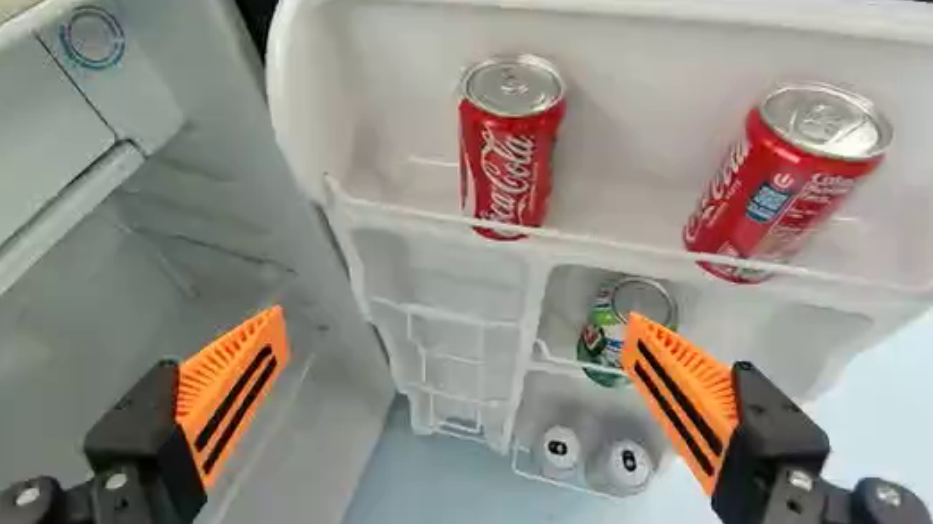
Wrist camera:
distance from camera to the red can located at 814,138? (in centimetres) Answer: 18.4 cm.
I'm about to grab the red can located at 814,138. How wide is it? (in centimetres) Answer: 5.5 cm.
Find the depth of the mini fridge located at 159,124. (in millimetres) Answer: 333 mm.
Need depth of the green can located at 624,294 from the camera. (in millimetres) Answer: 342 mm.
